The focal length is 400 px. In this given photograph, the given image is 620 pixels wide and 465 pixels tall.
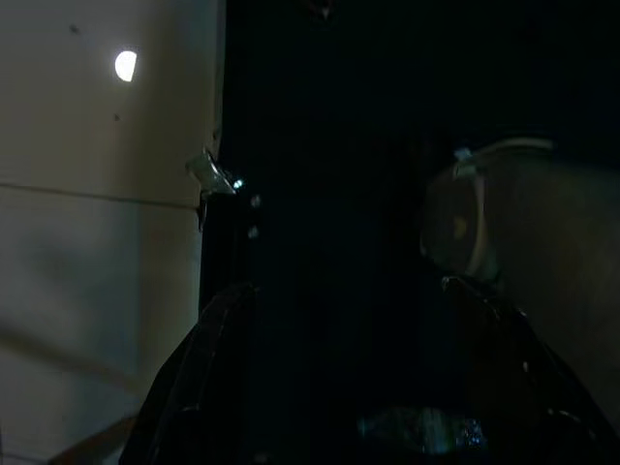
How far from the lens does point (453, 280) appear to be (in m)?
0.107

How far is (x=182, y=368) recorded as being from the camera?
0.245 ft

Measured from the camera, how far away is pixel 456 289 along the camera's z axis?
0.345 ft

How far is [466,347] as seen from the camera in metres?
0.094

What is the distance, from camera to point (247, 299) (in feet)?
0.298

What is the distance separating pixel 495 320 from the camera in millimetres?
90

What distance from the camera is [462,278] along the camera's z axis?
107 millimetres

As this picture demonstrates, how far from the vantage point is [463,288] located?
4.09 inches
